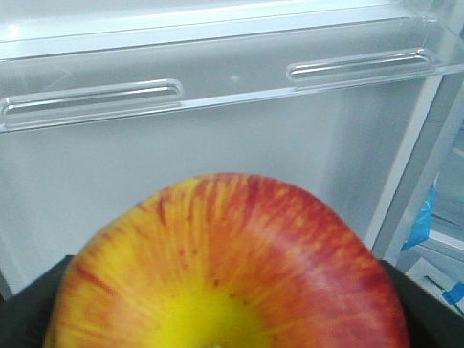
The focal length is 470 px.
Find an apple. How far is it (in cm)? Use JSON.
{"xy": [228, 299], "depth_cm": 8.2}
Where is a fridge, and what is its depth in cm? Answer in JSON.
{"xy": [88, 84], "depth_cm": 23.9}
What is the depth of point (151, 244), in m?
0.086
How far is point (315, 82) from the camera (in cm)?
25.0
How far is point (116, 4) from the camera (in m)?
0.261
